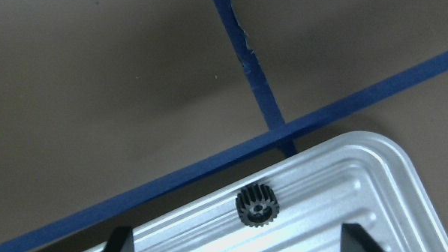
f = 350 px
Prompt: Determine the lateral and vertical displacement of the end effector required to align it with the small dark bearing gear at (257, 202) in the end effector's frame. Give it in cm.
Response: Right: 1.3 cm, up: 0.5 cm

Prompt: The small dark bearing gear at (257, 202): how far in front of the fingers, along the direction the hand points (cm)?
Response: 2.4 cm

